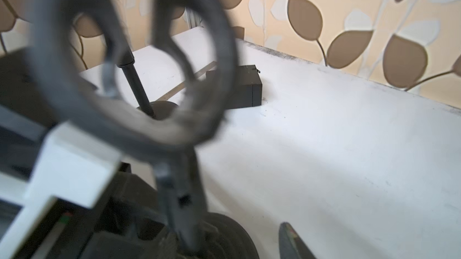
The forward offset of the black box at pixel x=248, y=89 from the gripper's fingertips along the gripper's axis is 0.26 m.
In the photo, the black box is found to the right of the gripper.
